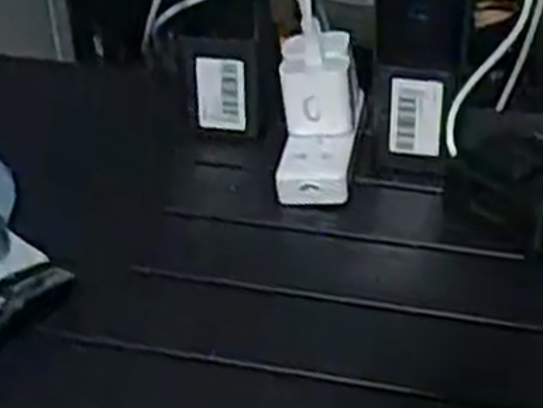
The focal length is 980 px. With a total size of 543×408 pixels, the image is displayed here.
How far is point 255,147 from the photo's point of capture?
0.667 meters

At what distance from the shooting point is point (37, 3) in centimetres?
132.3

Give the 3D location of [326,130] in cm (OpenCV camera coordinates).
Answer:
(3.4, -4.5, 59.6)

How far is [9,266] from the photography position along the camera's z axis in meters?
0.506

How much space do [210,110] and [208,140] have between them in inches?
1.21

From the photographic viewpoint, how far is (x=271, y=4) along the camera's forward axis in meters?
0.611

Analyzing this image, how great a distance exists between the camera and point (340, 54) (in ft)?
1.990

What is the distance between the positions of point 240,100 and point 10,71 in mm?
209

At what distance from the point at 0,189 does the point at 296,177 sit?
17.6 cm

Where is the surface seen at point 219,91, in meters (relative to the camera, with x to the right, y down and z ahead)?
(-0.033, -0.072, 0.632)

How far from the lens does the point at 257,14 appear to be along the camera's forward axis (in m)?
0.616

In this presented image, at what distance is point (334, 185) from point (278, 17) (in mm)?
117

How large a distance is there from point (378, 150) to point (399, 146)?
1.8cm

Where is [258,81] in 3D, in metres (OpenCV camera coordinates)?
(-0.008, -0.080, 0.638)

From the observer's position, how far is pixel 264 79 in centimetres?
63.9

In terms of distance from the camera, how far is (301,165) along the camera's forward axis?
0.587m

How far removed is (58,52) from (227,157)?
775mm

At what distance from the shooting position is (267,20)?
61.6 cm
